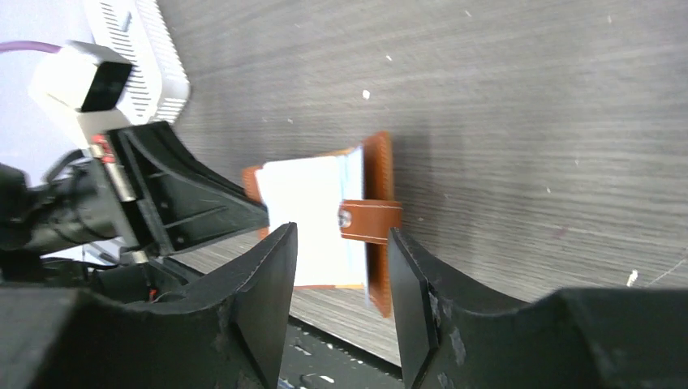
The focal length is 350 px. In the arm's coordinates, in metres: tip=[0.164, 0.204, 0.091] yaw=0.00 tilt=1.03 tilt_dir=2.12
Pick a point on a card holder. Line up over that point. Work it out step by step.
Card holder: pixel (371, 215)
Spot straight below the gripper: (440, 215)
Offset right in the picture ≈ -0.021 m
Offset up in the picture ≈ 0.003 m
Picture right, in the arm's axes = (cos(yaw), sin(yaw)) = (cos(0.00), sin(0.00)) = (1.000, 0.000)
Picture up, in the arm's axes = (-sin(yaw), cos(yaw)) = (0.000, 1.000)
Move = offset right · picture right + offset up · picture up = -0.021 · (1.000, 0.000) + 0.003 · (0.000, 1.000) = (-0.021, 0.003) m
Goal = tip + move = (0.164, 0.204) + (-0.021, 0.003) = (0.143, 0.207) m
Distance to move = √((-0.021)² + 0.003²) = 0.021 m
Lined up before moving (within 0.02 m)? 0.021 ≥ 0.02, so no
